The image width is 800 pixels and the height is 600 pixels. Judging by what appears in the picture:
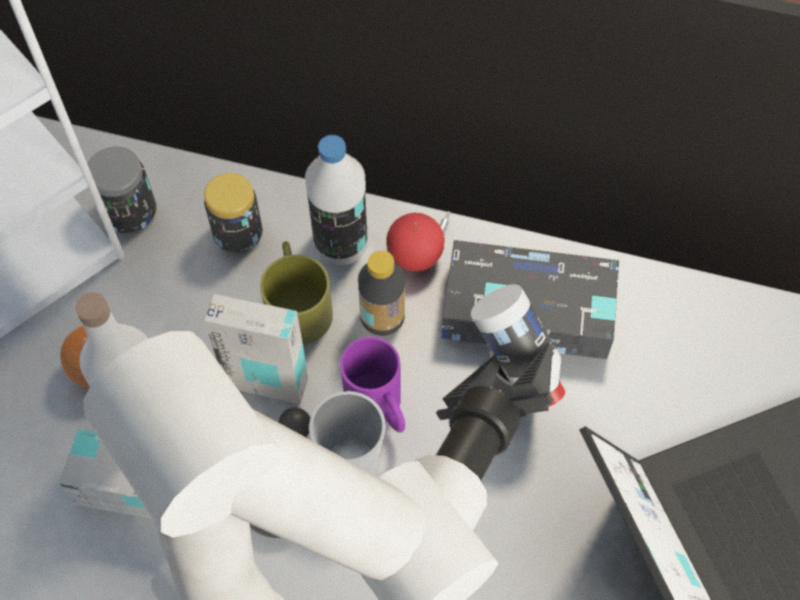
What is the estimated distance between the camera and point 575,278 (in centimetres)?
145.0

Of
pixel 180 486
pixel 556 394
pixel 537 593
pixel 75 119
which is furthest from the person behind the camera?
pixel 75 119

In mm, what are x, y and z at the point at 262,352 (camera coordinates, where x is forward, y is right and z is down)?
(1326, -151, 58)

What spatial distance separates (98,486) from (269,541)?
19.9cm

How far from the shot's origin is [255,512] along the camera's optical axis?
0.83 meters

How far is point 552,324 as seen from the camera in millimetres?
1421

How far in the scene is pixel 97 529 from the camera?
4.474ft

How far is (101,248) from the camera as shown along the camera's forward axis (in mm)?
1517

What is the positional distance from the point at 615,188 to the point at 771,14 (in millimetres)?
464

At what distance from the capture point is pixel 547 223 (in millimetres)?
2056

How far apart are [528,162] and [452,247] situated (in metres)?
0.49

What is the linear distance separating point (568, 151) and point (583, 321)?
0.51 meters

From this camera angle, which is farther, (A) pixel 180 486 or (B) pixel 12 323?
(B) pixel 12 323

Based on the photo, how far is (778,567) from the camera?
1.33 meters

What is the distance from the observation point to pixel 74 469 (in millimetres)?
1319

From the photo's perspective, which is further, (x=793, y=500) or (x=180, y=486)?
(x=793, y=500)

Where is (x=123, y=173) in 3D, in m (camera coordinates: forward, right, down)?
(1.471, -0.338, -0.154)
